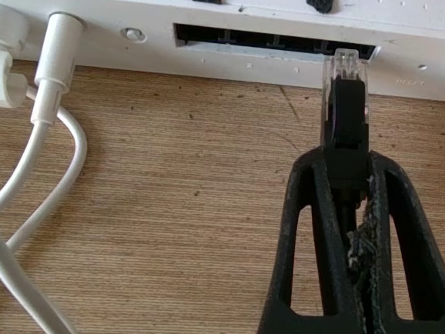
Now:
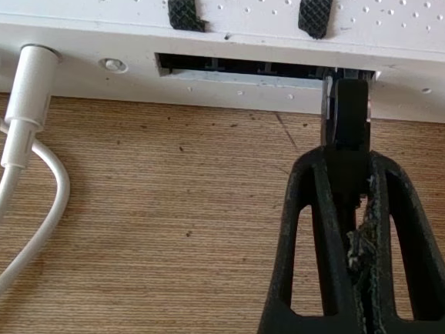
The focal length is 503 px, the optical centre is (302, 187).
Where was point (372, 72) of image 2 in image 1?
[372, 47]
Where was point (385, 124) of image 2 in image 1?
[381, 99]
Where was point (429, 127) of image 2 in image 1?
[423, 104]
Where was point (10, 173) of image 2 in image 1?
[39, 129]
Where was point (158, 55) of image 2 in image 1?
[175, 26]
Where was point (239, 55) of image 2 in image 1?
[250, 27]
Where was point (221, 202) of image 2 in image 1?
[228, 165]
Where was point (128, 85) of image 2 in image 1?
[145, 55]
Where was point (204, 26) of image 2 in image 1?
out of view
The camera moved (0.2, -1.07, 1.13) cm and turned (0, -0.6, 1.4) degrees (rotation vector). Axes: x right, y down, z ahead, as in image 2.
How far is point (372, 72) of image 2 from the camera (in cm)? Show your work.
Match in image 1: (372, 47)
Lens distortion: small
Without the rotation = (372, 47) rotated by (0, 0.6, -1.4) degrees = (374, 45)
Disparity in y = 45 − 72 = -27 px
Pixels from centre = 45 − 187 = -142 px
Depth = (focal length × move down − pixels from centre × move ahead) / disparity = (503 × (-1.07) − (-142) × 1.13) / (-27) = (-538.21 − (-160.46)) / (-27) = -377.75 / (-27) = 14.0 cm
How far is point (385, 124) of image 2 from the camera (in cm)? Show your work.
Match in image 1: (381, 99)
Lens distortion: small
Without the rotation = (381, 99) rotated by (0, 0.6, -1.4) degrees = (384, 97)
Disparity in y = 97 − 124 = -27 px
Pixels from centre = 97 − 187 = -90 px
Depth = (focal length × move down − pixels from centre × move ahead) / disparity = (503 × (-1.07) − (-90) × 1.13) / (-27) = (-538.21 − (-101.7)) / (-27) = -436.51 / (-27) = 16.2 cm
